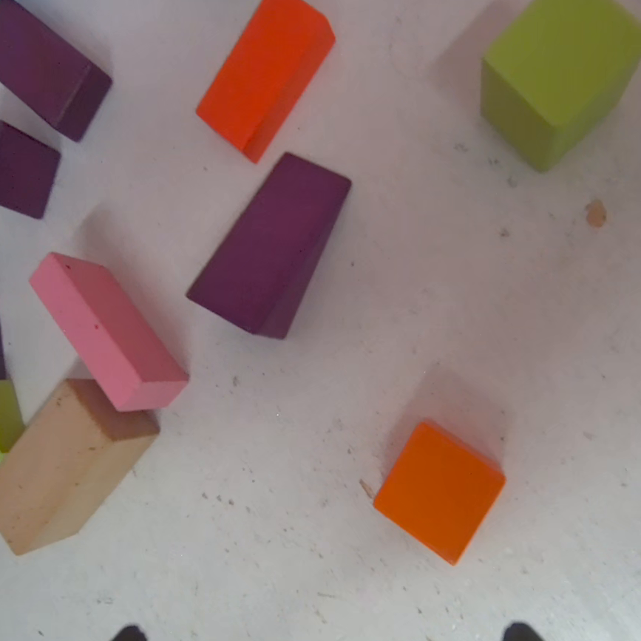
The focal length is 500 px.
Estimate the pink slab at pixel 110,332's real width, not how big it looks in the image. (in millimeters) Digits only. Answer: 29
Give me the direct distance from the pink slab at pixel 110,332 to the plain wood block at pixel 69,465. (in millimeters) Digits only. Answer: 48
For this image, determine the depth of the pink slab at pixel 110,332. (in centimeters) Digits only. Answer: 17.8
